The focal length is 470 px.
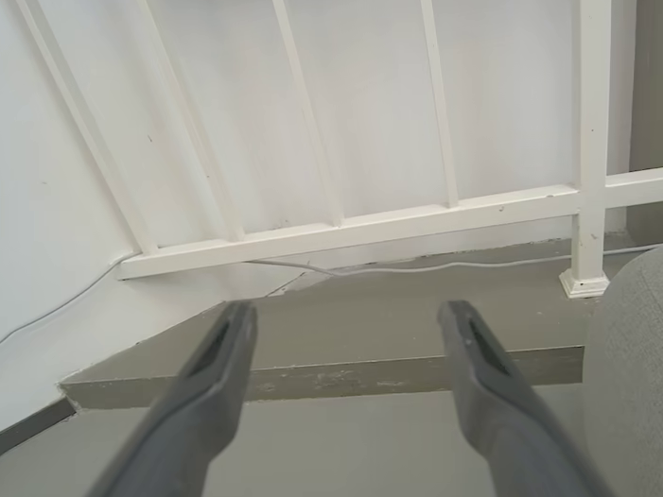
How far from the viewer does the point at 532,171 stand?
0.912 m

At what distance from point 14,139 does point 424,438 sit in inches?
31.31

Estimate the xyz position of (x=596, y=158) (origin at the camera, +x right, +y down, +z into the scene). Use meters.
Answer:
(0.373, -0.127, 0.649)

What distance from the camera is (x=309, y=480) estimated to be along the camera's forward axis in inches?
24.90

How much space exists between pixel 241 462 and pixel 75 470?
0.317 meters

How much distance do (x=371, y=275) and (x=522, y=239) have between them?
1.022ft

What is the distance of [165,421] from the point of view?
7.3 cm

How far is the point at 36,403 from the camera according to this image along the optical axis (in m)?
0.870

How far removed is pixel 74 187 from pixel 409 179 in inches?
24.94

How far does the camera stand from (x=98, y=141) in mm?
779

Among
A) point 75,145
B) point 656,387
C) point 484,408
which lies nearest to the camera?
point 484,408

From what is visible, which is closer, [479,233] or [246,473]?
[246,473]

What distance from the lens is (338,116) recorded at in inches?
36.70

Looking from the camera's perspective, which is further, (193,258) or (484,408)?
(193,258)

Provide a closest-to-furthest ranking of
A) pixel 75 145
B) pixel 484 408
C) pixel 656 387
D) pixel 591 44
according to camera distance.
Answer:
1. pixel 484 408
2. pixel 656 387
3. pixel 591 44
4. pixel 75 145

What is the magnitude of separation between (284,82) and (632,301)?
724 millimetres

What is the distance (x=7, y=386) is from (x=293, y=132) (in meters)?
0.729

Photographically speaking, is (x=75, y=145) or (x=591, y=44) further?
(x=75, y=145)

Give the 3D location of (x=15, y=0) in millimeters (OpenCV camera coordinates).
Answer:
(-476, -375, 700)

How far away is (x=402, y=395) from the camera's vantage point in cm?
72.9

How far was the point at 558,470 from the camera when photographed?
0.064 metres

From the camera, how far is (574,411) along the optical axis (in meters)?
0.616

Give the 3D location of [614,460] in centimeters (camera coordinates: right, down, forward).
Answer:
(23.1, 17.3, 36.1)
